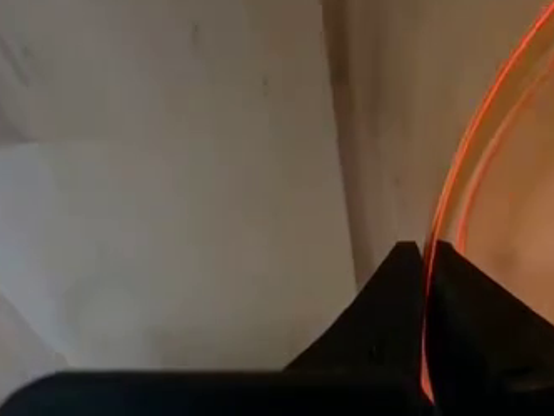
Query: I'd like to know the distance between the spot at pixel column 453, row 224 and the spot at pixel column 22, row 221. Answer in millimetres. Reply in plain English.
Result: Estimated: 105 mm.
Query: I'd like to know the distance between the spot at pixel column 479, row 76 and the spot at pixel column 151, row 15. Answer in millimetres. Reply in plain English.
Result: Estimated: 66 mm.
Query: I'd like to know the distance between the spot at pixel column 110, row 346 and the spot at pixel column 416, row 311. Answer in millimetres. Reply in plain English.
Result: Estimated: 128 mm.
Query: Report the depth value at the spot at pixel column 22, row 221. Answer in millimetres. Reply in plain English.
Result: Estimated at 141 mm.
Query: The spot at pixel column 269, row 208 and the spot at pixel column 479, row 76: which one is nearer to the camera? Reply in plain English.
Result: The spot at pixel column 479, row 76 sits closer.
